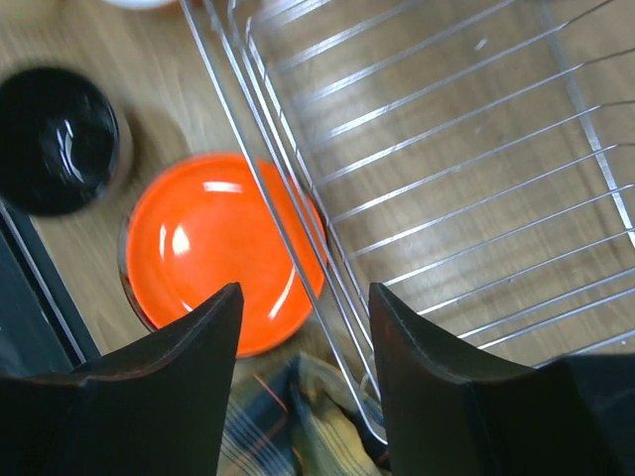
### Is the separation between the black bowl near (55, 139) and the camera under 20 inches?
Yes

### Guess how far the spot at (276, 302) is from the lens. Answer in inches. No need to be exact.
12 inches

### Depth of the orange bowl near (213, 249) from the viewer in inches? No need to be exact.
12 inches

### quick check: the spot at (43, 212) or the spot at (29, 366) closer to cam?
The spot at (43, 212)

### What depth does the camera see the plaid cloth near (289, 417) at in inches? No need to be exact.
11 inches

